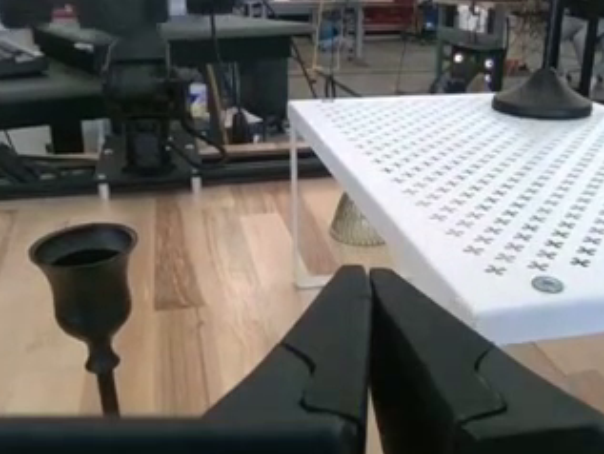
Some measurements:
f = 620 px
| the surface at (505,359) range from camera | 7.1 cm |
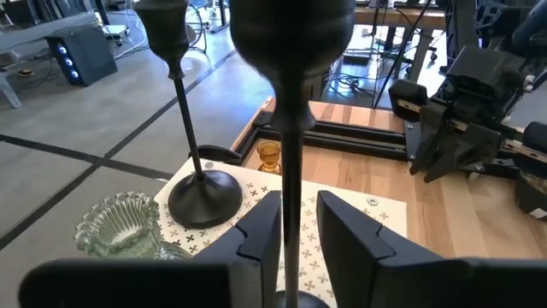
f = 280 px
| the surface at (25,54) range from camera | 269.0 cm |
